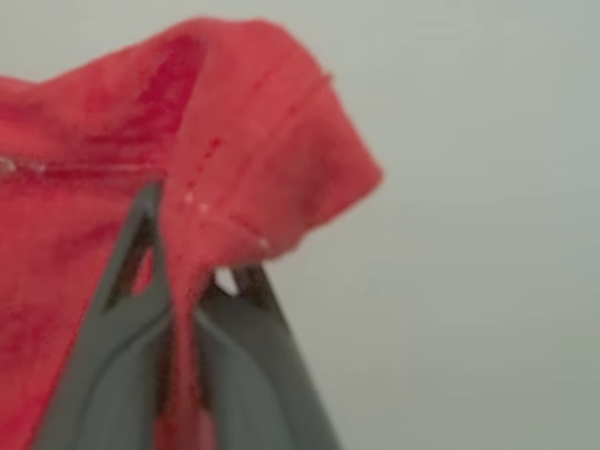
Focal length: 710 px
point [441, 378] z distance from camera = 41.7 centimeters
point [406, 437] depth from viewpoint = 43.8 centimeters
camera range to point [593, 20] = 32.9 centimeters
